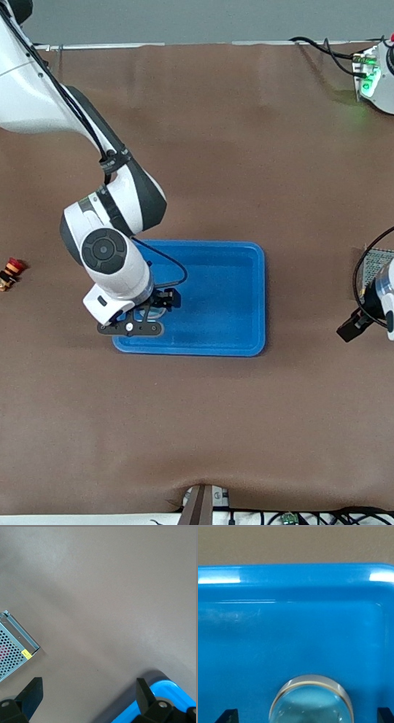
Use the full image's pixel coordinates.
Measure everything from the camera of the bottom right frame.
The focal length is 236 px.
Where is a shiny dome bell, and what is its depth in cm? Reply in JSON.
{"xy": [311, 722], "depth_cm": 14.9}
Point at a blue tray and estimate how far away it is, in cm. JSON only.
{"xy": [248, 632], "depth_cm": 18.2}
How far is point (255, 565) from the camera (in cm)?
14.5
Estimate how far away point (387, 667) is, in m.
0.176
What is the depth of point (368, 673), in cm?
18.0
